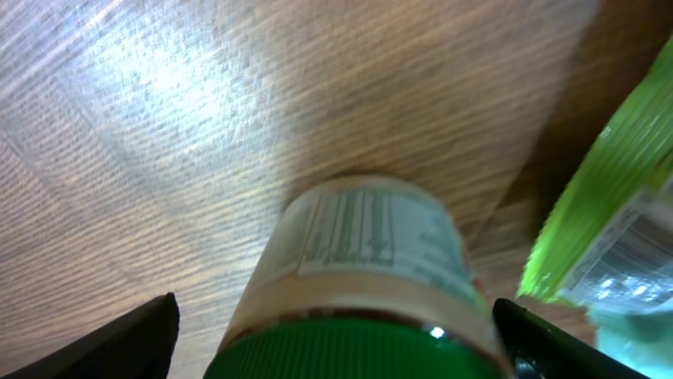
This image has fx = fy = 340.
What's the along-axis gap between the gripper tips and the green packet at x=599, y=200?
1.1 centimetres

By how much, and which way, is the bottle at x=363, y=253 off to the side of the gripper?
0.7 centimetres right

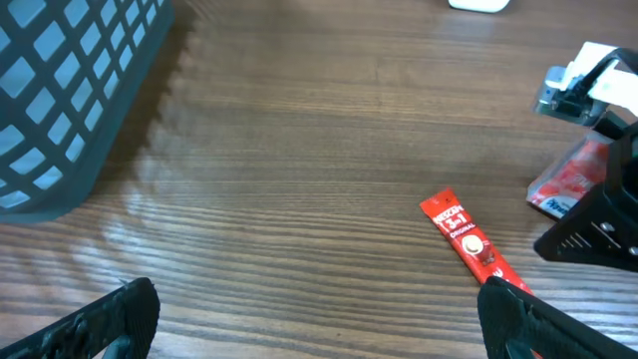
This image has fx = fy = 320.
What's the along-axis gap between the gripper tips and the small red packet at x=571, y=181?
[A] 3.7 centimetres
[B] 17.0 centimetres
[C] 7.9 centimetres
[D] 36.3 centimetres
[B]

By how much, and which way, is the small red packet at x=571, y=181 off to the side of the gripper?
[A] 21.1 centimetres left
[B] 21.1 centimetres right
[B]

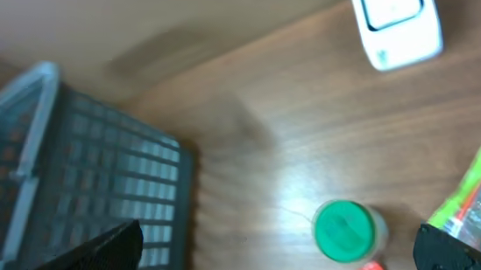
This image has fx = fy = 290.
What's the along-axis gap between the gripper tips and the white scanner at x=396, y=19?
[A] 18.8 centimetres
[B] 32.3 centimetres
[B]

By how much, and which way, is the white scanner at x=396, y=19 off to the side of the gripper?
[A] 15.1 centimetres right
[B] 15.1 centimetres left
[A]

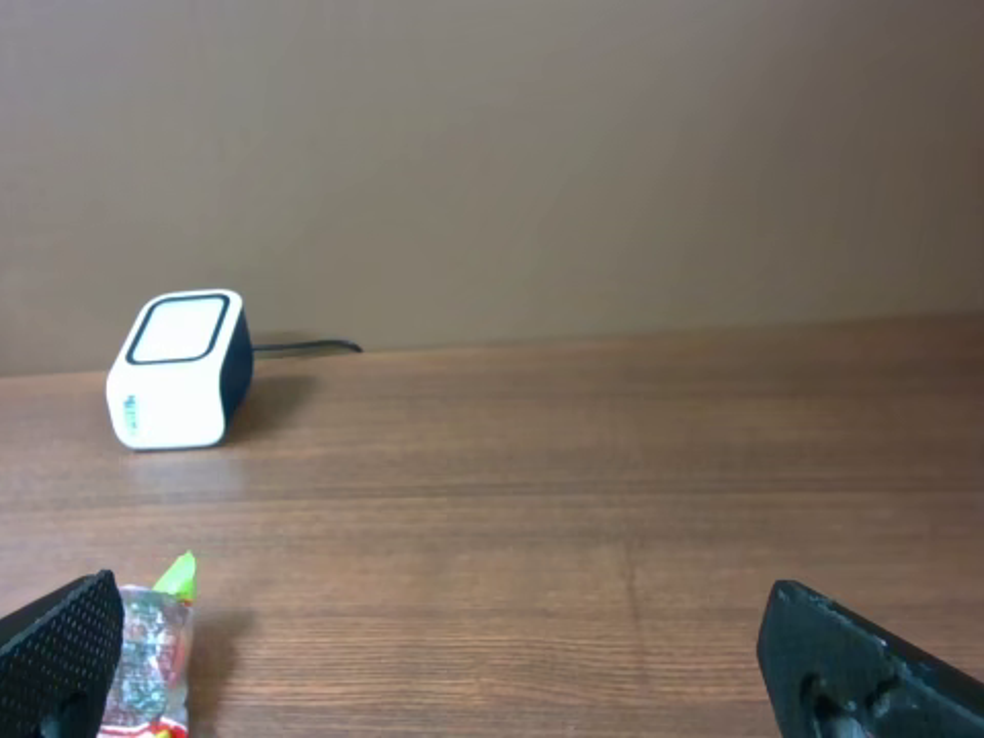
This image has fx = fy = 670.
What's the along-axis gap between the gripper tips and the scanner at x=177, y=370?
[A] 37.5 centimetres
[B] 59.1 centimetres
[A]

By how much, and which way, is the scanner at x=177, y=370 off to the side of the gripper?
[A] 19.9 centimetres left
[B] 19.9 centimetres right
[A]

